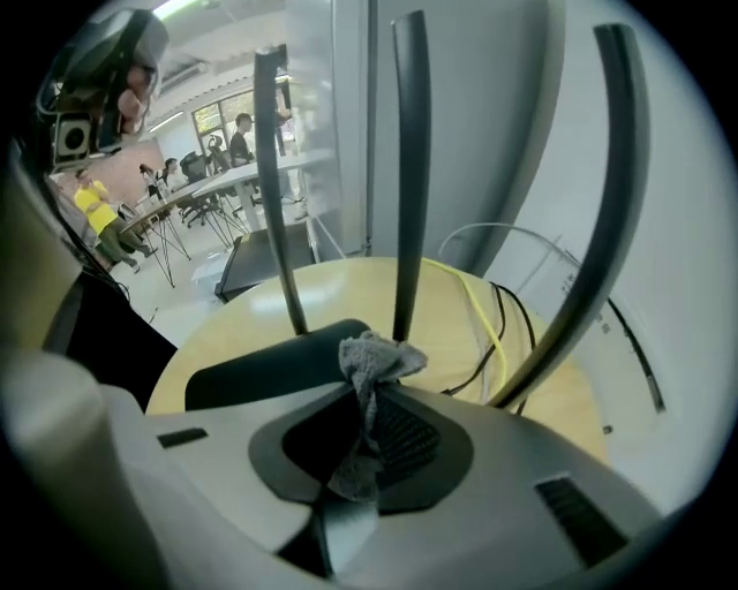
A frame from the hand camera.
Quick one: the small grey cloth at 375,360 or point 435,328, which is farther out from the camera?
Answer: point 435,328
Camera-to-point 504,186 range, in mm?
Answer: 389 mm
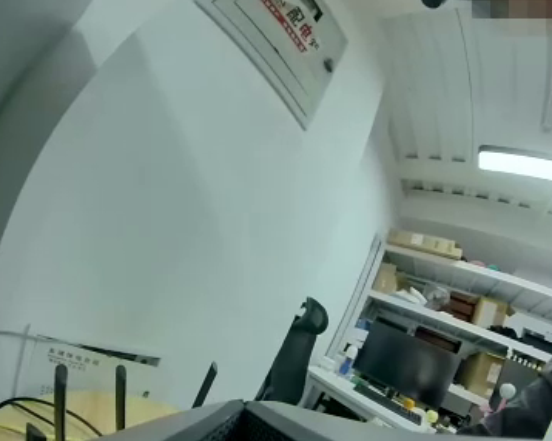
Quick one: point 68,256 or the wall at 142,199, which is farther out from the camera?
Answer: the wall at 142,199
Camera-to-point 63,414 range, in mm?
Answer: 96 mm
